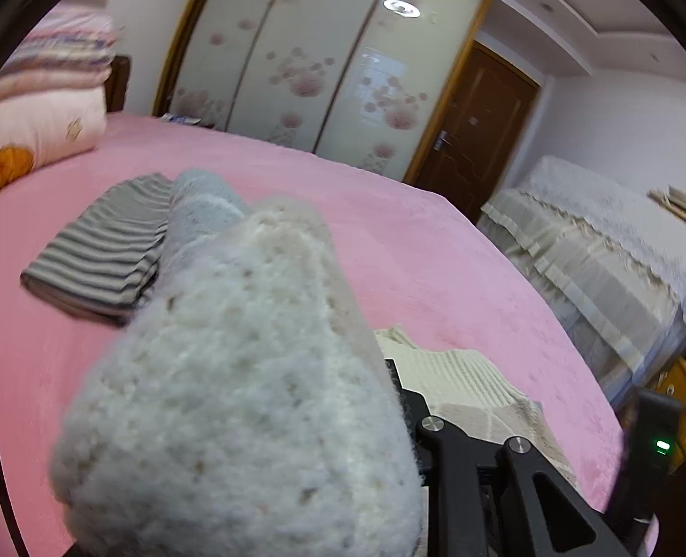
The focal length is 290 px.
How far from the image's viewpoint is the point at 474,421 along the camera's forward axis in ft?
0.808

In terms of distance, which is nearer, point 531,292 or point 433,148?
point 531,292

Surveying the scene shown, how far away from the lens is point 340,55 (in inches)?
64.16

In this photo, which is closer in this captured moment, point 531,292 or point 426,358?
point 426,358

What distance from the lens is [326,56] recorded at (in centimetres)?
163.2

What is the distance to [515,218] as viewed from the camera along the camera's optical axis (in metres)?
1.558

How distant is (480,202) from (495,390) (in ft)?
9.943

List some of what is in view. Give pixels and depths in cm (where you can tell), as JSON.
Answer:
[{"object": "pillow", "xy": [43, 95]}, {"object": "folded grey striped garment", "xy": [97, 263], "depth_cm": 22.5}]

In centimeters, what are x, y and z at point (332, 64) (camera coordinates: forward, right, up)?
(166.8, -8.1, 154.6)

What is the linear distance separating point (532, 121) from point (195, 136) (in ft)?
10.320

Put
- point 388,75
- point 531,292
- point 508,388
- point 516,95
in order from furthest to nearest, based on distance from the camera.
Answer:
1. point 516,95
2. point 388,75
3. point 531,292
4. point 508,388

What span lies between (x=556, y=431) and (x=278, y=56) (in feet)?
7.881

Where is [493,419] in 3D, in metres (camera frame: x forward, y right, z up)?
(0.261, 0.166, -0.153)

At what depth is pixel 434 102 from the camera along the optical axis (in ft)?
5.913

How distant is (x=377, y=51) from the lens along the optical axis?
1.609m

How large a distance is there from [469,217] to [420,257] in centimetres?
272.3

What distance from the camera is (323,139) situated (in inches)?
77.53

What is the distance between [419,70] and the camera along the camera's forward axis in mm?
1675
